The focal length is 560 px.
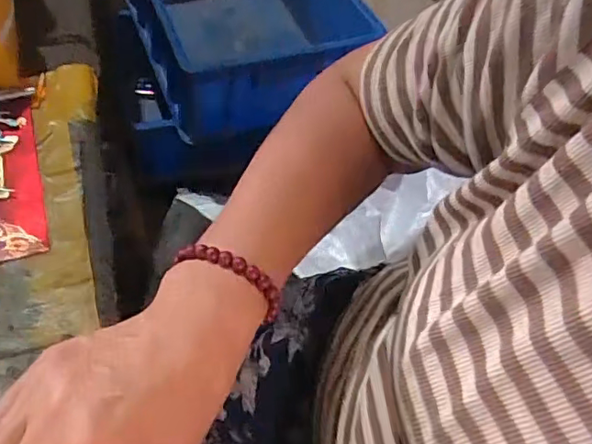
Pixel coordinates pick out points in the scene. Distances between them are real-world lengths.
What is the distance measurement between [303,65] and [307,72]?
2.0cm

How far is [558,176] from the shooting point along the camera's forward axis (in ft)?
0.817

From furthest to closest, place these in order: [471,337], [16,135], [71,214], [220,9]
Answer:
[220,9], [16,135], [71,214], [471,337]

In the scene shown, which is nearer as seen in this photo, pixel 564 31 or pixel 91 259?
pixel 564 31

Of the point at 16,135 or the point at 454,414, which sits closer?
the point at 454,414

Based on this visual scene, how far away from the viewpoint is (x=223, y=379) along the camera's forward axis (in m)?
0.273

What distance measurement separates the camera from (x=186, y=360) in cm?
25.9

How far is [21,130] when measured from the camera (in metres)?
0.431

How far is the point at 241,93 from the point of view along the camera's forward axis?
81.6cm

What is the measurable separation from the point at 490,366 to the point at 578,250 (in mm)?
66

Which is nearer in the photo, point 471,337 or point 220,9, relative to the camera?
point 471,337

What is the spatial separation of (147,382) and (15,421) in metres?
0.060

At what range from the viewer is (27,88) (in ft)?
1.482

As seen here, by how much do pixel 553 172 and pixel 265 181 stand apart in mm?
154

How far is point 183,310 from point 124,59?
0.929 meters

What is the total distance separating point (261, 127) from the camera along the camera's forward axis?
92.0cm

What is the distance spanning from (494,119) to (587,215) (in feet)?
0.280

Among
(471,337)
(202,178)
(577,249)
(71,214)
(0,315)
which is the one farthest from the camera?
(202,178)

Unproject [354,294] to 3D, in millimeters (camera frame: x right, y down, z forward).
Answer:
(51, 66, 528)

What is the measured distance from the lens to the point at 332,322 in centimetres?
51.5

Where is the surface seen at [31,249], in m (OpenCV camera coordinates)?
(-0.185, 0.020, 0.373)

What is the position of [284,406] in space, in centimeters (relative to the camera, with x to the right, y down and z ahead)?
(-1.2, 15.2, 47.2)

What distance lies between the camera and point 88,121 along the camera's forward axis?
45.1 centimetres
